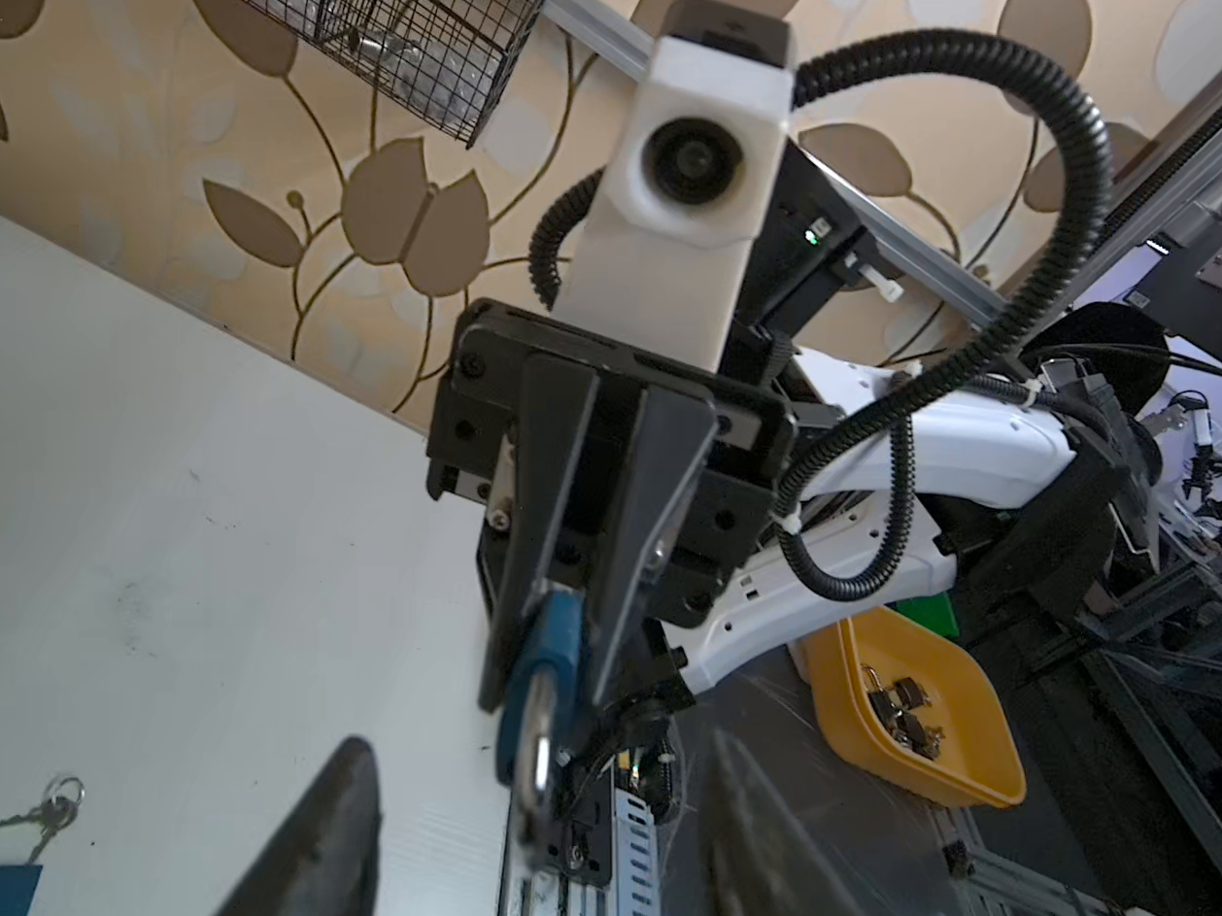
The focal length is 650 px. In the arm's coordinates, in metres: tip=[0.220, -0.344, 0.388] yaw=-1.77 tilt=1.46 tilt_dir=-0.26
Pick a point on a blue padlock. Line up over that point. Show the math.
Blue padlock: pixel (537, 696)
Where the gripper would land: (539, 780)
Gap right in the picture ≈ 0.000 m
Gap up in the picture ≈ 0.012 m
Picture right, in the arm's axes = (cos(yaw), sin(yaw)) = (cos(-1.77), sin(-1.77)) = (-0.198, -0.980)
Picture up, in the arm's axes = (-sin(yaw), cos(yaw)) = (0.980, -0.198)
Move = gap right * picture right + gap up * picture up = 0.000 * (-0.198, -0.980) + 0.012 * (0.980, -0.198) = (0.012, -0.002) m
New position = tip + move = (0.220, -0.344) + (0.012, -0.002) = (0.232, -0.346) m
Distance to move = sqrt(0.012^2 + (-0.002)^2) = 0.012 m
Lined up before moving (within 0.02 m)? 0.012 < 0.02, so yes
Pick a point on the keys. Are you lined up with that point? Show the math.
Keys: pixel (47, 803)
Where the gripper would land: (539, 780)
Gap right in the picture ≈ -0.106 m
Gap up in the picture ≈ 0.133 m (measured in the arm's xy plane; from this camera angle, the point appears below the landing spot)
Picture right, in the arm's axes = (cos(yaw), sin(yaw)) = (cos(-1.77), sin(-1.77)) = (-0.198, -0.980)
Picture up, in the arm's axes = (-sin(yaw), cos(yaw)) = (0.980, -0.198)
Move = gap right * picture right + gap up * picture up = -0.106 * (-0.198, -0.980) + 0.133 * (0.980, -0.198) = (0.151, 0.078) m
New position = tip + move = (0.220, -0.344) + (0.151, 0.078) = (0.371, -0.266) m
Distance to move = sqrt(0.151^2 + 0.078^2) = 0.170 m
Lined up (within 0.02 m)? 0.170 >= 0.02, so no
